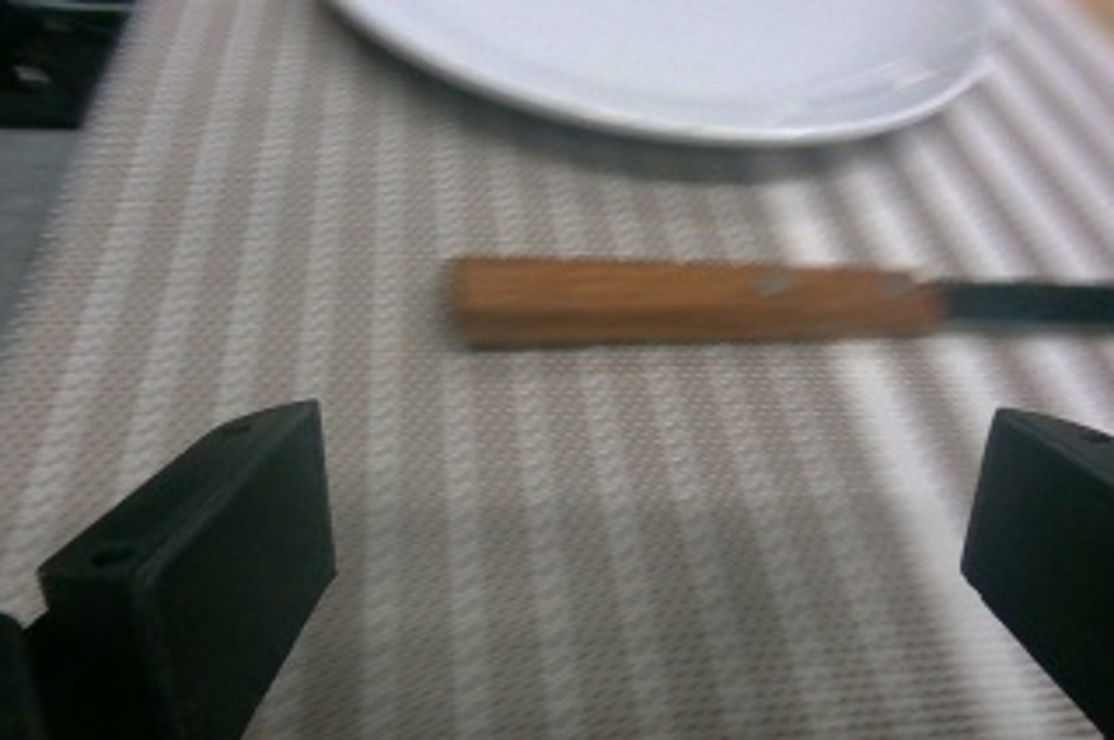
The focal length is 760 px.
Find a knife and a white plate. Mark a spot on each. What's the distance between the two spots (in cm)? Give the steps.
Knife: pixel (696, 305), depth ~ 14.5 cm
White plate: pixel (679, 57), depth ~ 21.2 cm
Difference across the image ~ 8.0 cm
Depth difference = 21.2 - 14.5 = 6.7 cm
Total distance = sqrt(difference across the image**2 + depth difference**2) = sqrt(8.0**2 + 6.7**2) = 10.4 cm
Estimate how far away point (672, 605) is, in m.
0.12
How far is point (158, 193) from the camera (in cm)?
15.7
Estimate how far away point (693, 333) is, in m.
0.15
